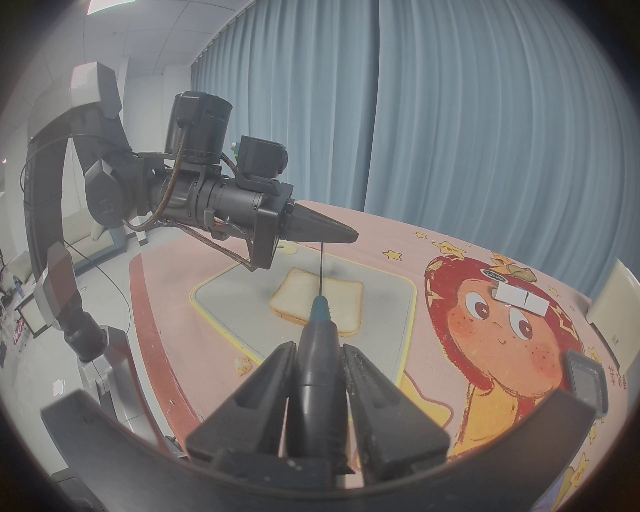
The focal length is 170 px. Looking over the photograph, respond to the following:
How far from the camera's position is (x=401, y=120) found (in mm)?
721

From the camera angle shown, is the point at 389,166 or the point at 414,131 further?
the point at 389,166

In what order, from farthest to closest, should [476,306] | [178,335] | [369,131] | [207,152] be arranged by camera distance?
[369,131] > [476,306] > [178,335] > [207,152]

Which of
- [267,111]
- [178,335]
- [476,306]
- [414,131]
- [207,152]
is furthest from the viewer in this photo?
[267,111]

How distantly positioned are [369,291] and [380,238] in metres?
0.188

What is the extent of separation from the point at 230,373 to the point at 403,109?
3.822 feet

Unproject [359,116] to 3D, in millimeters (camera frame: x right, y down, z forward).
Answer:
(215, -779, 789)

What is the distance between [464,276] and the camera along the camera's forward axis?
250mm

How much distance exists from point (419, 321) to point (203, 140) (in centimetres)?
28.0

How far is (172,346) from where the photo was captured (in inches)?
5.13

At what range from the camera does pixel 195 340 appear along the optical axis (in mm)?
142

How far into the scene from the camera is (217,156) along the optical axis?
129 mm

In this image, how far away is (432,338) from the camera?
15.5 cm

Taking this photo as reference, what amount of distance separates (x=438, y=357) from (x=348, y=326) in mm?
97

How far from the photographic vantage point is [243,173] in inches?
4.99

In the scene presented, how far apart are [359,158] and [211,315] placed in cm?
103.3

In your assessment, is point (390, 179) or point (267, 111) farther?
point (267, 111)

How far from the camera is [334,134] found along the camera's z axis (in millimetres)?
934

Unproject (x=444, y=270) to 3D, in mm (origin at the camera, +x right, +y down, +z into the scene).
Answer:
(221, 25, 267)

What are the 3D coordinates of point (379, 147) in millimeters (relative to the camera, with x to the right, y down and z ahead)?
(314, -584, 808)

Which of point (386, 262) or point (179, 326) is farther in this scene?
point (386, 262)

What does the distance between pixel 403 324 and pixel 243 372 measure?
16.5 centimetres

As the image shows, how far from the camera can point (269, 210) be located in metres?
0.116
